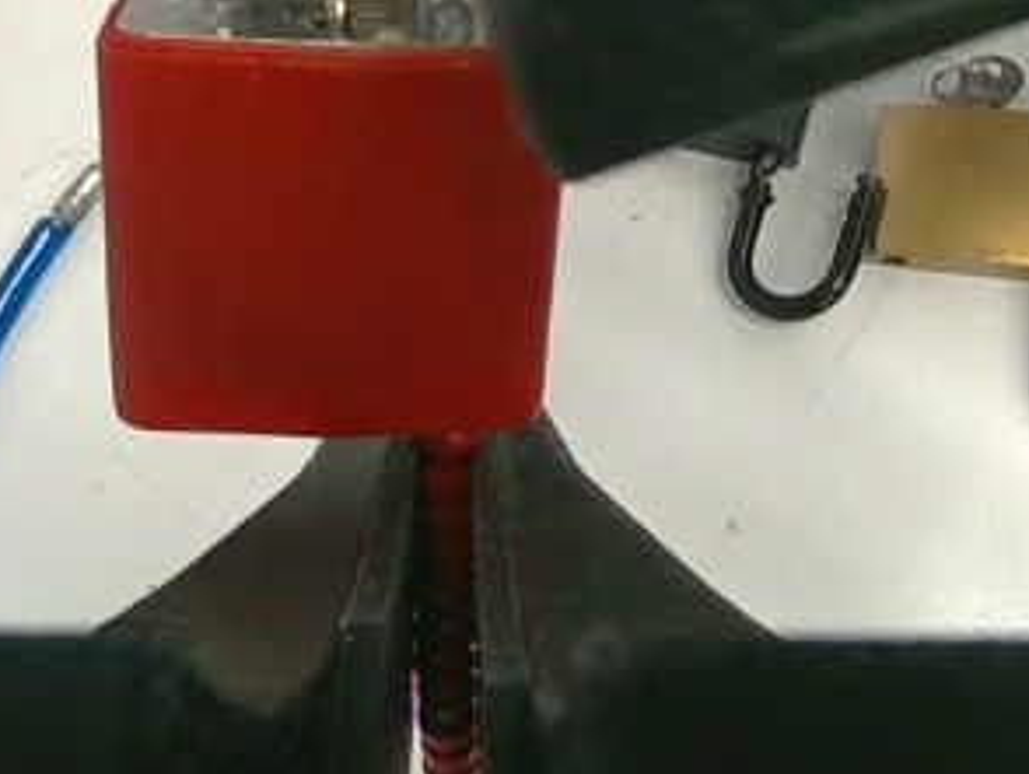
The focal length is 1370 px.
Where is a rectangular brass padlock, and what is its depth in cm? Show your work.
Pixel: (985, 190)
Opposite edges: (984, 275), (991, 107)
Size in the image = √((991 - 984)² + (275 - 107)²) = 168 px
Physical size ≈ 5.3 cm
Depth = focal length × physical size / size in the image = 1370 × 5.3 / 168 = 43.2 cm
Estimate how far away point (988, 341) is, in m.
0.42
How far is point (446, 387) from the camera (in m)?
0.10
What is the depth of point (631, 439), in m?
0.43
